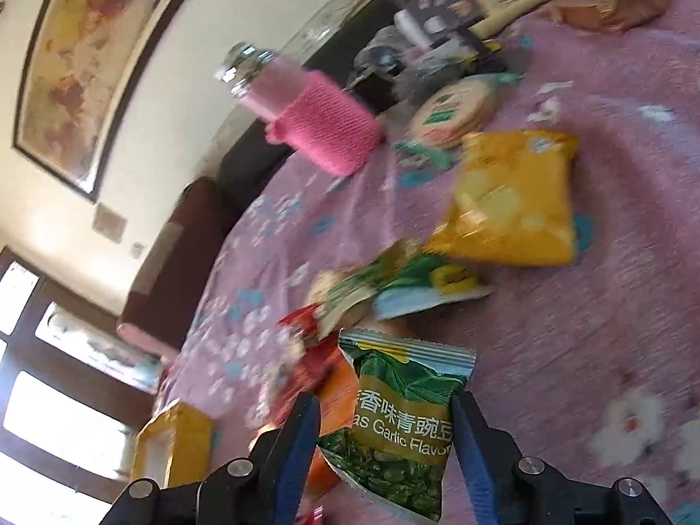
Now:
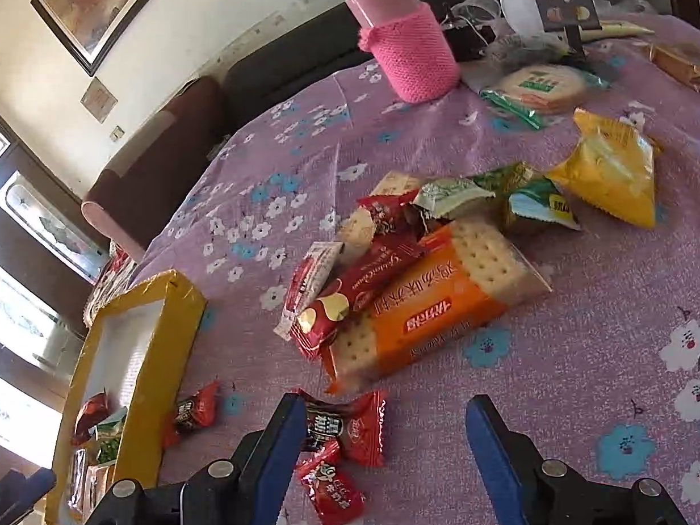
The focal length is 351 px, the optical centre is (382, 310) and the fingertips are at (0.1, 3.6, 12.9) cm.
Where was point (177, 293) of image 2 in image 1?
[184, 421]
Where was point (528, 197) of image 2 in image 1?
[399, 290]
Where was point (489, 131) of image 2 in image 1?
[399, 193]
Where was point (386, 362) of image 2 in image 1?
[318, 482]
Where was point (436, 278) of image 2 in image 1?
[339, 399]
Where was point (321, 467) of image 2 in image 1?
out of view
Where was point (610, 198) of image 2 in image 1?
[505, 246]
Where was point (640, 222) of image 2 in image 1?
[554, 260]
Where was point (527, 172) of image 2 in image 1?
[401, 253]
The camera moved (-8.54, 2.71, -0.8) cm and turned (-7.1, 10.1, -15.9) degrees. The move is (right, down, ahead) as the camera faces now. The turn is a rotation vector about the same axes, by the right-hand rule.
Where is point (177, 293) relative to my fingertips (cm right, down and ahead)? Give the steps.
Match in image 1: (184, 421)
Lens distortion: too large to triangulate
Estimated depth: about 27.3 cm
Right of the camera: about -18.2 cm
Down from the camera: about -1.5 cm
From the fingertips = (right, down, depth) - fingertips = (-18.2, -1.5, 27.3) - (0.1, 3.6, 12.9) = (-18.3, -5.1, 14.4) cm
Between the fingers? no
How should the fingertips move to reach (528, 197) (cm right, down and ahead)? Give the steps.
Match in image 1: (399, 290)
Lens distortion: too large to triangulate
Estimated depth: about 15.5 cm
Right of the camera: about 7.1 cm
Down from the camera: about -5.5 cm
From the fingertips = (right, down, depth) - fingertips = (7.1, -5.5, 15.5) - (0.1, 3.6, 12.9) = (7.0, -9.1, 2.6) cm
Between the fingers? no
